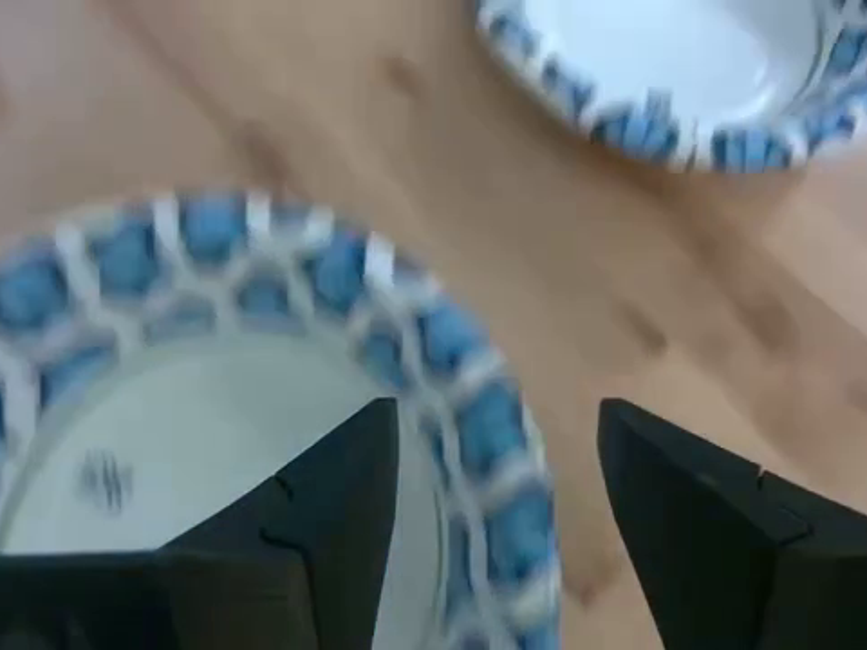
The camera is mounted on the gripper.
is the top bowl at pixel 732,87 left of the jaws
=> no
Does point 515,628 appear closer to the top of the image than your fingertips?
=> no
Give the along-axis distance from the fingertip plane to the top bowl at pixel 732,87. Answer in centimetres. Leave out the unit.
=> 16.8
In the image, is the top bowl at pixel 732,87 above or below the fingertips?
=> above
